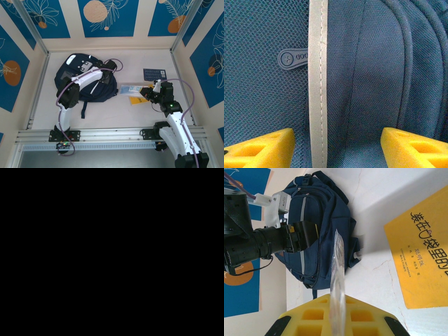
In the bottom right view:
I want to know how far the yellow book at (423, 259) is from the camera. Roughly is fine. 189 mm
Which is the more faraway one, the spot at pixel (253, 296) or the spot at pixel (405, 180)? The spot at pixel (253, 296)
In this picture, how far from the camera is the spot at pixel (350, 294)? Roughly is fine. 332 mm
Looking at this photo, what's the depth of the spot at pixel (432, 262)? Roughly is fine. 179 mm
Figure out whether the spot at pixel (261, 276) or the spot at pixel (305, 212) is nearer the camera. The spot at pixel (305, 212)
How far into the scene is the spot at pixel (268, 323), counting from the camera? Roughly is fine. 742 mm
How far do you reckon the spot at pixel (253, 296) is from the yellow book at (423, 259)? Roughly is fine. 811 mm
